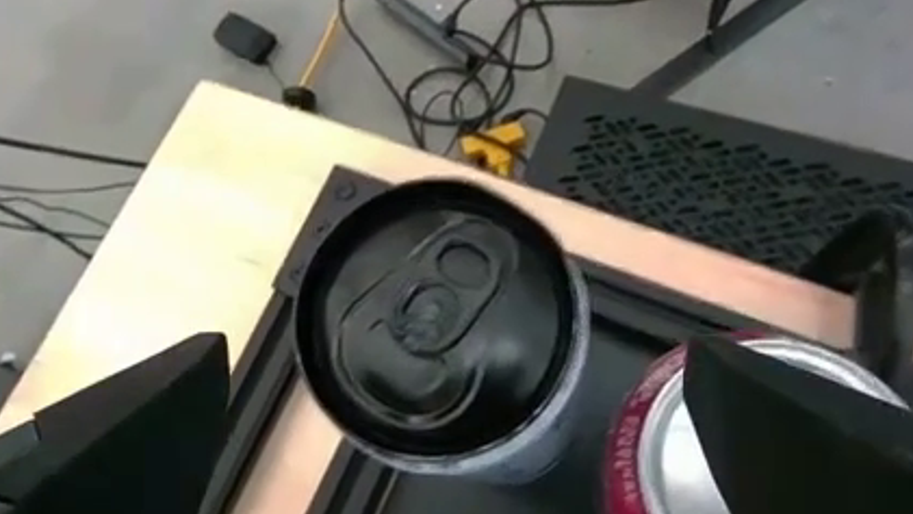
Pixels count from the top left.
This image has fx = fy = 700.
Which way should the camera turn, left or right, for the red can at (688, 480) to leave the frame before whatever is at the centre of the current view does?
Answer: Left.
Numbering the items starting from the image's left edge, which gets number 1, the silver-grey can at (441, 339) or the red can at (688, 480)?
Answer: The silver-grey can.
